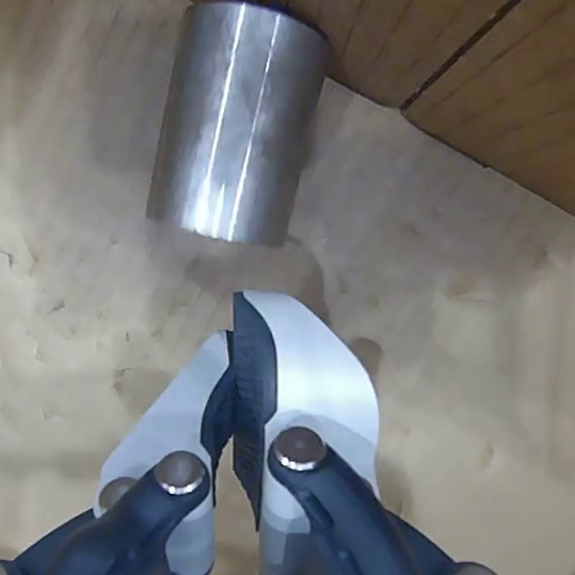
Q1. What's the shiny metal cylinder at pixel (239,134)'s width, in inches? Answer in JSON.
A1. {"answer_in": 1.4}

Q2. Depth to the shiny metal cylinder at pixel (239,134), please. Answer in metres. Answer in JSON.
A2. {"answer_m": 0.118}

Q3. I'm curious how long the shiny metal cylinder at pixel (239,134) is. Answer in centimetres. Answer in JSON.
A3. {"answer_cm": 5.3}

